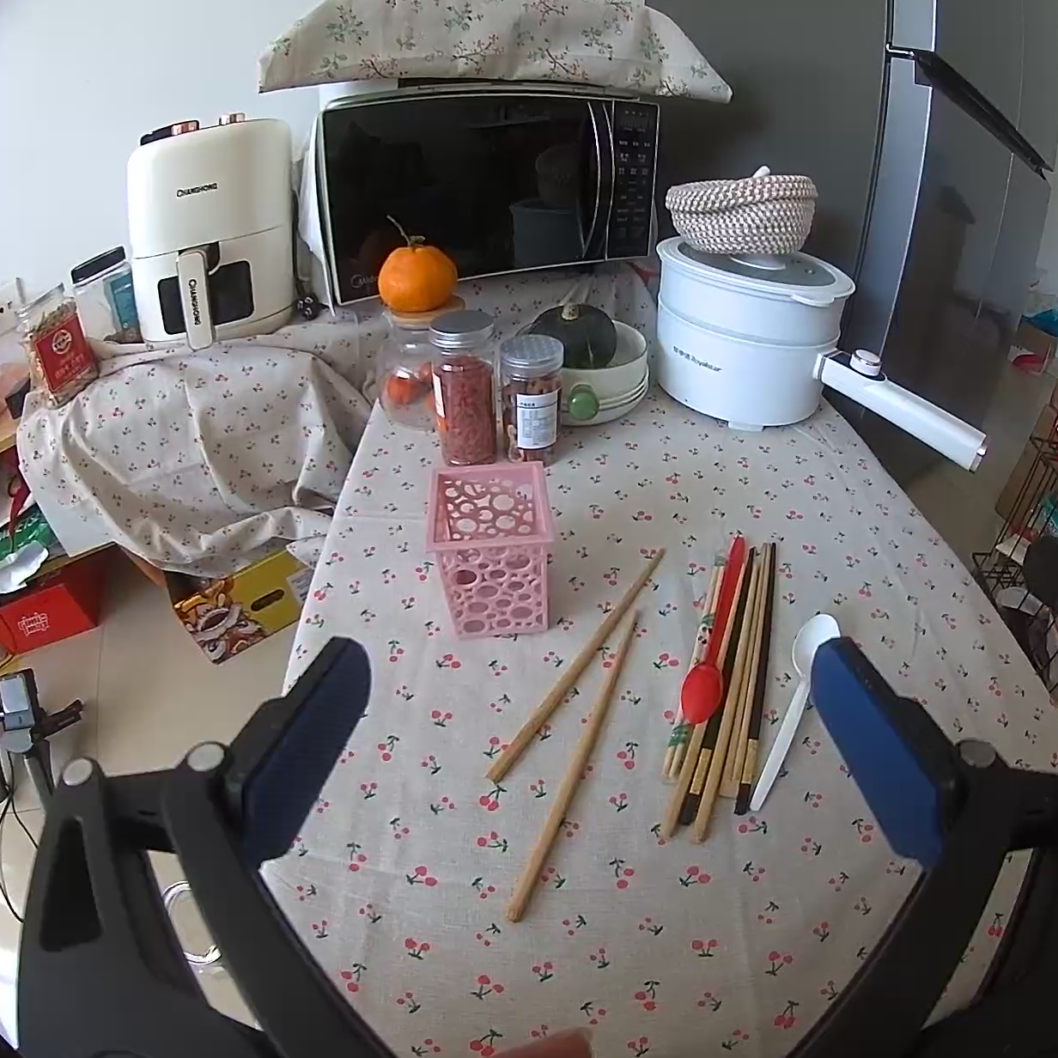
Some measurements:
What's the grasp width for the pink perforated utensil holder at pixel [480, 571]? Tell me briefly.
Maybe 0.068 m.

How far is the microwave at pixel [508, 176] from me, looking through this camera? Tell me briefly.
0.559 m, roughly.

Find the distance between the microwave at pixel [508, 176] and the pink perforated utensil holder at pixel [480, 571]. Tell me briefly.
About 0.499 m, straight-line.

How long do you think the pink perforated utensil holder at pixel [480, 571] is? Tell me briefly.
I'd guess 0.117 m.

